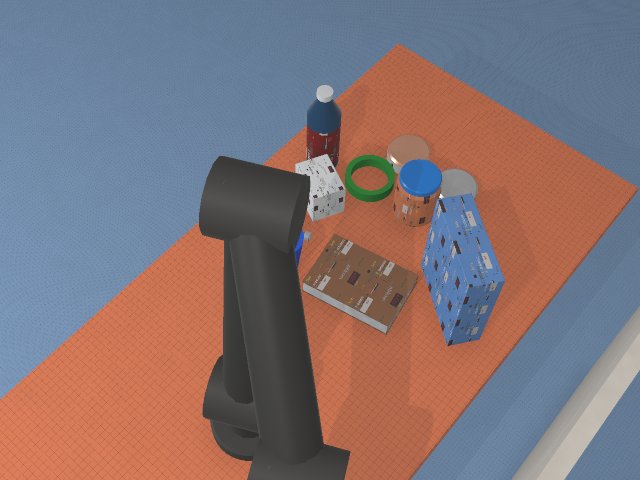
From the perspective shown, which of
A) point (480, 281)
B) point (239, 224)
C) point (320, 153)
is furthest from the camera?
point (320, 153)

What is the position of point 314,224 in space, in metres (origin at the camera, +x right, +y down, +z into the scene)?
(-0.011, -0.030, 1.571)

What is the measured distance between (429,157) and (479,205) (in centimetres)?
13.6

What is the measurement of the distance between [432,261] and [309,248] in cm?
24.1

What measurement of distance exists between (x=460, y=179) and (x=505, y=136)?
0.18m

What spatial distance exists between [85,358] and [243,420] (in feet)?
1.18

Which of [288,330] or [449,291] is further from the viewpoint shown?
[449,291]

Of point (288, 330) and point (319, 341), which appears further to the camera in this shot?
point (319, 341)

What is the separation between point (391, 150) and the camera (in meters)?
1.62

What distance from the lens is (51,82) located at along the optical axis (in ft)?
8.89

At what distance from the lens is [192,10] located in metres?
2.90

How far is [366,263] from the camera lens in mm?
1489

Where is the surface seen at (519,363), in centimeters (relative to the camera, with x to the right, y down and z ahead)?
(53.9, 33.3, 221.7)

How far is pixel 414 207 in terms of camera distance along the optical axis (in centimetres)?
151.0

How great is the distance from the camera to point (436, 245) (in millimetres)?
1397

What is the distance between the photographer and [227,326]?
110.9 centimetres

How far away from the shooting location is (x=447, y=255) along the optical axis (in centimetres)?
134.2

